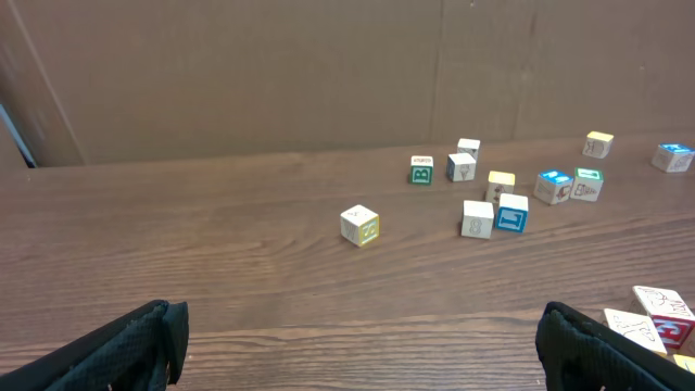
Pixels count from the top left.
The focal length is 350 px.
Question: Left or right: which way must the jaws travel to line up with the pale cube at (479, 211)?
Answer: Right, no doubt.

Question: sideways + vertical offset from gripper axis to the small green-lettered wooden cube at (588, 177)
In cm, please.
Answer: The gripper should go 29.3 centimeters right and 9.6 centimeters down.

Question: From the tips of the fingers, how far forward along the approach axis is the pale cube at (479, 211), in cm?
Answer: Close to 26.4 centimeters.

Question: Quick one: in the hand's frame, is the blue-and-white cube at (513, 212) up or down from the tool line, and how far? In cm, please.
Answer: The gripper's vertical error to the blue-and-white cube at (513, 212), expressed in its own frame, is 11.1 centimeters down.

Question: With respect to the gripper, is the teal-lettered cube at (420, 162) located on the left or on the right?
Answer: Hmm, right.

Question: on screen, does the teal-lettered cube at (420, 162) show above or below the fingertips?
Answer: The teal-lettered cube at (420, 162) appears above the fingertips in the image.

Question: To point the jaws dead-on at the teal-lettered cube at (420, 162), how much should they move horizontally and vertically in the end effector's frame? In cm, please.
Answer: The alignment correction needed for the teal-lettered cube at (420, 162) in the end effector's frame is 9.9 centimeters right and 10.0 centimeters down.

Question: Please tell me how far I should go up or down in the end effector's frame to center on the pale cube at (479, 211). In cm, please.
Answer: The up/down offset of the pale cube at (479, 211) from the tool axis, in the end effector's frame, is 11.0 centimeters down.

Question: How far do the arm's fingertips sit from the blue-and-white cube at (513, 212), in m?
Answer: Something like 0.338 meters.

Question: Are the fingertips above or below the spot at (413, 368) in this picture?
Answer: In the picture, the fingertips are above the spot at (413, 368).

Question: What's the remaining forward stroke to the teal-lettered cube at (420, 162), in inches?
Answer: Roughly 15.3 inches.

